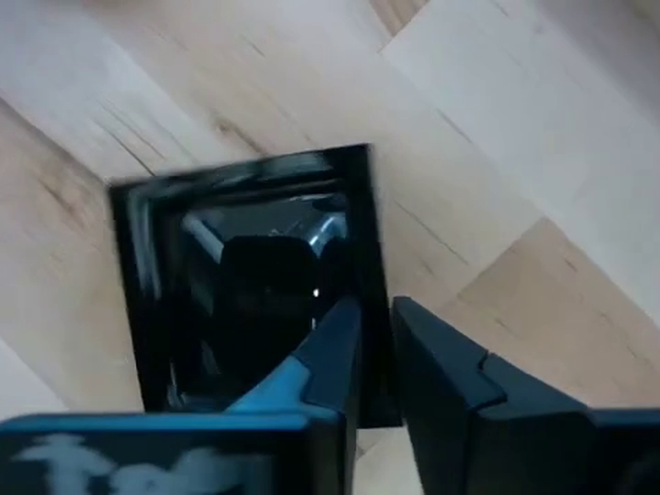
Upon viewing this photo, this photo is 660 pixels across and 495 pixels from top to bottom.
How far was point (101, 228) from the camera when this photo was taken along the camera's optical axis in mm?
125

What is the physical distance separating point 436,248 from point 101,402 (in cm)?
10.5

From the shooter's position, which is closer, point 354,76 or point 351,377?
point 351,377

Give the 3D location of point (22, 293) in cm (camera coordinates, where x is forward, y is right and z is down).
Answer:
(13.2, -8.9, 1.3)

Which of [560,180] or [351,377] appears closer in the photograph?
[351,377]

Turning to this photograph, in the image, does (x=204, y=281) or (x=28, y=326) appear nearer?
(x=204, y=281)

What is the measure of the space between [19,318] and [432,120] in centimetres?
12.9

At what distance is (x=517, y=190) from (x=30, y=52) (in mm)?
134

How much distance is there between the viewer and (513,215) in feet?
0.345

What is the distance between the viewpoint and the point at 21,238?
130 mm

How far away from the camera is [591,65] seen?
99mm

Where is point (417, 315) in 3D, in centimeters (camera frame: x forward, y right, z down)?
(9.5, 1.9, 1.5)

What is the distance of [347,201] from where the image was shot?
0.339 feet

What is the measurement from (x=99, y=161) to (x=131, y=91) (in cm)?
2.1

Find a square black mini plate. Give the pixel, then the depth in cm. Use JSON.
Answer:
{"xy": [242, 275], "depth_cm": 11.0}

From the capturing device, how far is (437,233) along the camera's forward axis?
109 millimetres

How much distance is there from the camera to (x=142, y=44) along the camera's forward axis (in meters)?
0.117

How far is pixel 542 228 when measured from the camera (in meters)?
0.104
